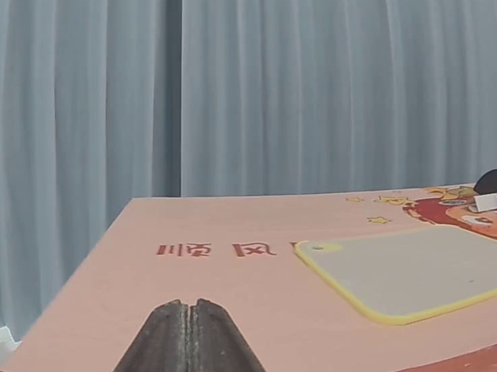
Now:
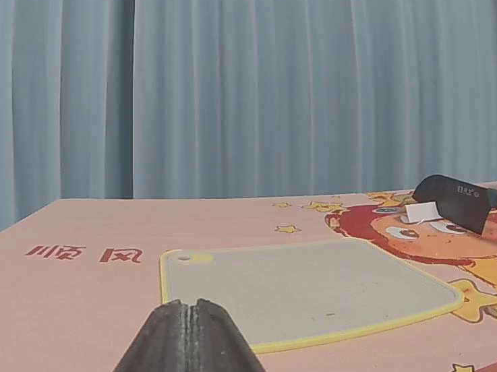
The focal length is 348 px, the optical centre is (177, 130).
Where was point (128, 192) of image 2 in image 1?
[176, 191]
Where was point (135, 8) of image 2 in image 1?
[182, 8]
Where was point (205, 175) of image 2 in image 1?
[250, 174]
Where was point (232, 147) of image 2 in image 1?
[276, 146]
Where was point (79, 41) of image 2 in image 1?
[124, 40]
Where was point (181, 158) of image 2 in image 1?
[226, 156]
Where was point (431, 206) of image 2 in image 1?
[494, 197]
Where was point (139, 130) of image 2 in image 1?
[186, 129]
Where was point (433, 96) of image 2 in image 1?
[460, 96]
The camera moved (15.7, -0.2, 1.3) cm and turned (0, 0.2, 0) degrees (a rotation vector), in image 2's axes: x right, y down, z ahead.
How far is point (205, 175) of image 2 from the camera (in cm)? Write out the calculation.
Same point in image 1: (250, 174)
Lens distortion: small
Corrected for the turn = (250, 174) rotated by (0, -0.2, 0) degrees = (249, 174)
Parallax in x = 249 - 205 = 44 px
Pixels from centre = 249 - 177 = 72 px
Depth = (focal length * move right - pixels from centre * move ahead) / parallax = (348 * 15.7 - 72 * 1.3) / 44 = (5463.6 - 93.6) / 44 = 5370 / 44 = 122.0 cm
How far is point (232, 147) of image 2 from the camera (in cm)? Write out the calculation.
Same point in image 1: (276, 146)
Lens distortion: small
Corrected for the turn = (276, 146) rotated by (0, -0.2, 0) degrees = (275, 146)
Parallax in x = 275 - 232 = 43 px
Pixels from centre = 275 - 177 = 98 px
Depth = (focal length * move right - pixels from centre * move ahead) / parallax = (348 * 15.7 - 98 * 1.3) / 43 = (5463.6 - 127.4) / 43 = 5336.2 / 43 = 124.1 cm
